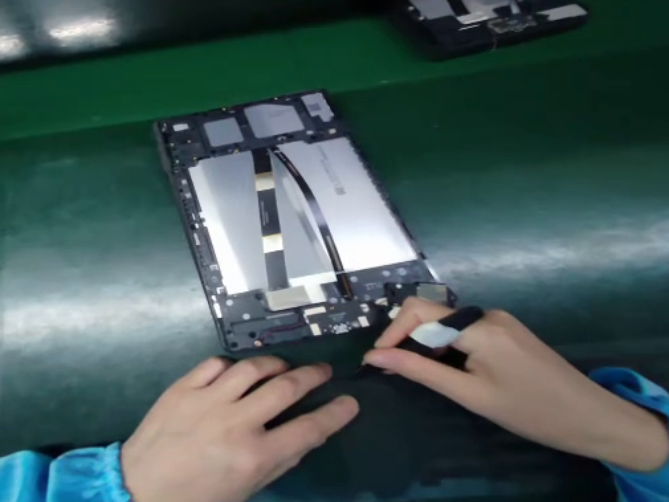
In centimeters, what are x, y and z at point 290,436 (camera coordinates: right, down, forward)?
(-3.0, 13.5, 28.5)

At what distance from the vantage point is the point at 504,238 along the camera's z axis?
0.377 meters

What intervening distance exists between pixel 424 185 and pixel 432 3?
0.819 feet

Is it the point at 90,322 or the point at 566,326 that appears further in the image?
the point at 566,326

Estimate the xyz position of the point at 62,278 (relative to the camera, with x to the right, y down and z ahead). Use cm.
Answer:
(-21.0, 3.6, 30.7)

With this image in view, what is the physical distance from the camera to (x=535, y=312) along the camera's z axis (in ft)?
1.205

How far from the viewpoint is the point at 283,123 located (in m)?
0.339

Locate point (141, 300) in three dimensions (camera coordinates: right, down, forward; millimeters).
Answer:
(-143, 54, 316)

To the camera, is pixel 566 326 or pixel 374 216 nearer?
pixel 374 216

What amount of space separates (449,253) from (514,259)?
44 mm

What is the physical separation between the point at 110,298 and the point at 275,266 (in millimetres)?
131

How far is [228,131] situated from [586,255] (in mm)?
289

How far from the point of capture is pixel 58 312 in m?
0.302

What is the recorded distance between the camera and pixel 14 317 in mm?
294

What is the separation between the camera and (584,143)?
400 mm

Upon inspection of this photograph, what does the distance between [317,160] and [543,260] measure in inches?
7.25

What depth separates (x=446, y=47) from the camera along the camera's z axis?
40.0 centimetres

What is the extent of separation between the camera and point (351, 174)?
34.2 cm

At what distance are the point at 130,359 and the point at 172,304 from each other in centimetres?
5.6

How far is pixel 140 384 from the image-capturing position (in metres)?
0.307
